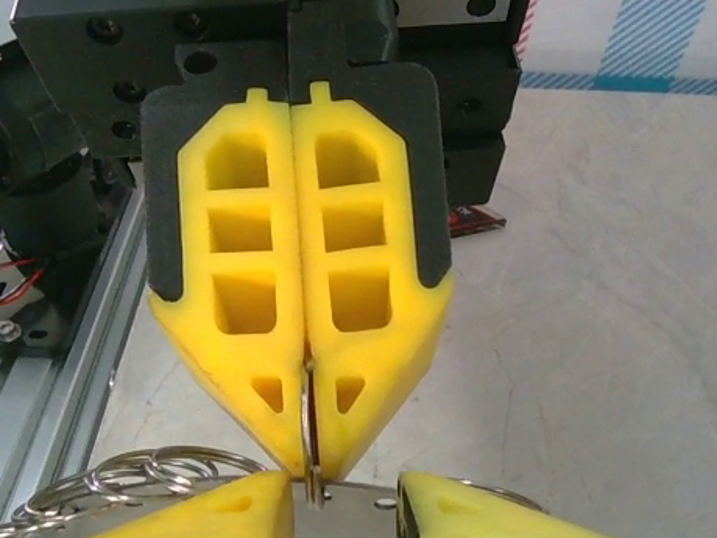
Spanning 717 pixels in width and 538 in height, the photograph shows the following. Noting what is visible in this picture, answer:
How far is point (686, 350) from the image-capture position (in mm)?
392

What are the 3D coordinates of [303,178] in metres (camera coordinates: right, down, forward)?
(-0.009, -0.015, 0.102)

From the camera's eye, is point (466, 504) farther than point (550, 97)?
No

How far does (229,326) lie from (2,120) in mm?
277

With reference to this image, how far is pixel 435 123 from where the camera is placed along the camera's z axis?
0.351 ft

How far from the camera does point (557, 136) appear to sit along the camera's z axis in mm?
569

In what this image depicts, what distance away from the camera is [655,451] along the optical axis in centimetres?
33.9

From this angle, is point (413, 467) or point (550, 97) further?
point (550, 97)

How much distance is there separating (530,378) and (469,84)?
0.869 feet

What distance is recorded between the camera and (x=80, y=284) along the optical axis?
38.8 centimetres

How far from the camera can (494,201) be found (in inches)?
19.39

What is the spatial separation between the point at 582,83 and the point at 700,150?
0.591 feet

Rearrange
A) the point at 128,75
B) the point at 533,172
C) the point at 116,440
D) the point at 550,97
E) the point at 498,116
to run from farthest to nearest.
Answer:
the point at 550,97
the point at 533,172
the point at 116,440
the point at 498,116
the point at 128,75

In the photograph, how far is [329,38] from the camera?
0.112m

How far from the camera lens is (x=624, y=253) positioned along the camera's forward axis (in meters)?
0.457

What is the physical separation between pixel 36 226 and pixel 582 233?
0.383 metres

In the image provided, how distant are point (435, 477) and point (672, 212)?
1.571 feet

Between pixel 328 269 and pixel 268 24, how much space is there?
52 mm

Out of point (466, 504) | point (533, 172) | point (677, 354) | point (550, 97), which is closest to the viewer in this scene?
point (466, 504)

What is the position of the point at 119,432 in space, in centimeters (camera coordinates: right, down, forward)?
(-13.0, 8.9, 32.6)

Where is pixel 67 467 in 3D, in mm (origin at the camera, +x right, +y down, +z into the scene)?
(-151, 103, 311)

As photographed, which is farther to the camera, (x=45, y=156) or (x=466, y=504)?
(x=45, y=156)

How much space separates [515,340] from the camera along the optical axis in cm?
39.1
